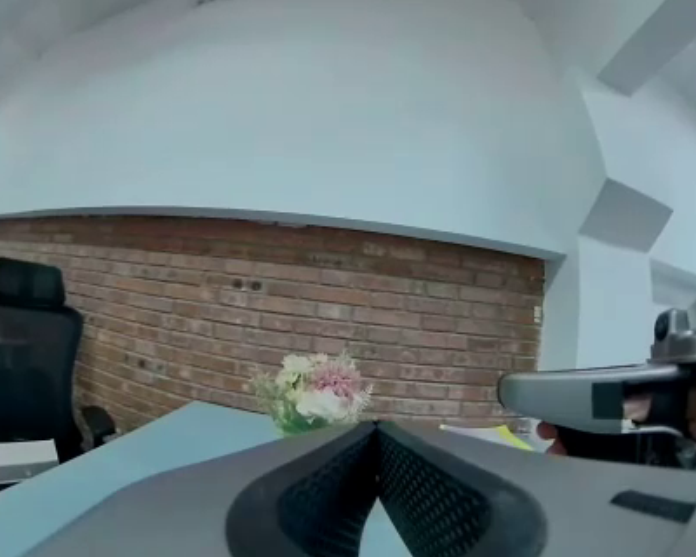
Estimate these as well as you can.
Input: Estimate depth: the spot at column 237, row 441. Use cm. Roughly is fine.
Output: 62 centimeters
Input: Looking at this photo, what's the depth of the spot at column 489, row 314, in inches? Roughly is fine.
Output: 34 inches
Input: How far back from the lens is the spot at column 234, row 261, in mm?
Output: 931 millimeters
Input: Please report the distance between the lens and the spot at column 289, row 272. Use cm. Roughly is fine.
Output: 92 centimeters
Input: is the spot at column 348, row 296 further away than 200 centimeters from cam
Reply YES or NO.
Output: NO
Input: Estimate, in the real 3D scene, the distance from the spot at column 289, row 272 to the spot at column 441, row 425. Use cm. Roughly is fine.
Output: 76 centimeters
